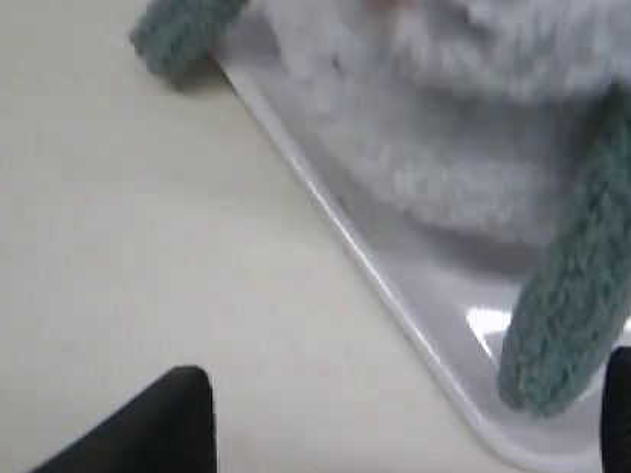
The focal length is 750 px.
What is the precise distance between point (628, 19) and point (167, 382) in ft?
0.319

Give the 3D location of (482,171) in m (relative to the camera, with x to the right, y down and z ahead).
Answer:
(0.042, -0.017, 0.189)

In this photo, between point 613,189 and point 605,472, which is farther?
point 613,189

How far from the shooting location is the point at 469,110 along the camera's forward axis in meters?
0.179

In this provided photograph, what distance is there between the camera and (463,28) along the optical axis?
13.7cm

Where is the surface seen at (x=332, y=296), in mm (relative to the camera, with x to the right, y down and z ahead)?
(6, 22, 278)

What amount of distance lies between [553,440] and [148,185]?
18.0 cm

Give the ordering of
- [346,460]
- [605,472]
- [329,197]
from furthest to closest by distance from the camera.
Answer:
[329,197], [346,460], [605,472]

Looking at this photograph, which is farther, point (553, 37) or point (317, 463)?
point (317, 463)

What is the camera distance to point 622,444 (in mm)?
108

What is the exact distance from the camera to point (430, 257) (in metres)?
0.274

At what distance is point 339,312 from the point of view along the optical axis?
27.6cm

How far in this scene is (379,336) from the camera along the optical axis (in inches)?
10.65

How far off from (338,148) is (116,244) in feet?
0.391

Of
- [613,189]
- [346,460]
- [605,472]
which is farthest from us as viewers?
[346,460]

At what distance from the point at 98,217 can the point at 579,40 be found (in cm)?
22.0

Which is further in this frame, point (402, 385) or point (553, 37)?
point (402, 385)

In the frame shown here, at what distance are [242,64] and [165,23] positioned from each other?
1.54 inches

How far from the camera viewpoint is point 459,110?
181 mm

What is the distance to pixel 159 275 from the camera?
293 mm

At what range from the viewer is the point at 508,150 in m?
0.182

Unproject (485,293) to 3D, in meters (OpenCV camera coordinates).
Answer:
(0.061, 0.021, 0.266)

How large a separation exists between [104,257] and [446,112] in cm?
16.7
